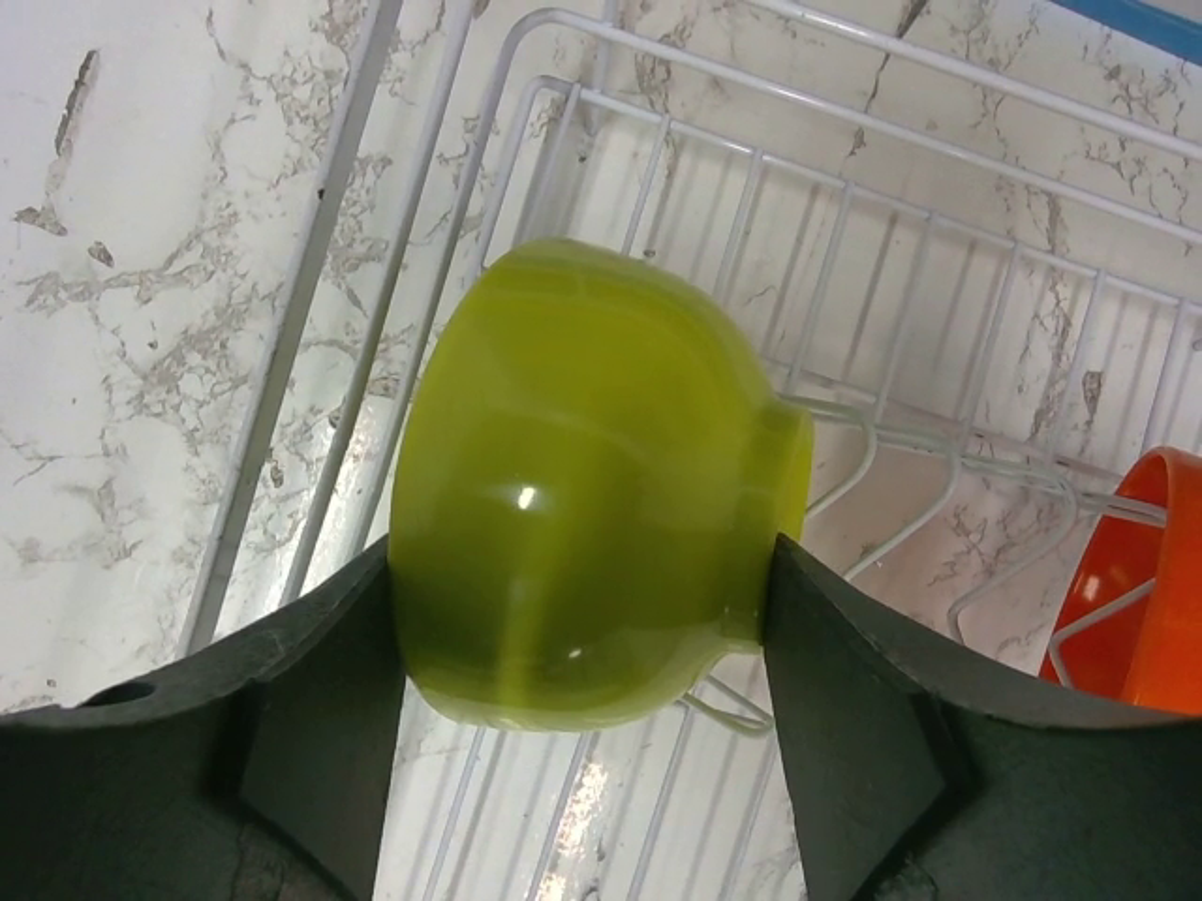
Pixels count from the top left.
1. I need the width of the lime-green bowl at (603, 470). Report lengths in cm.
6.8cm
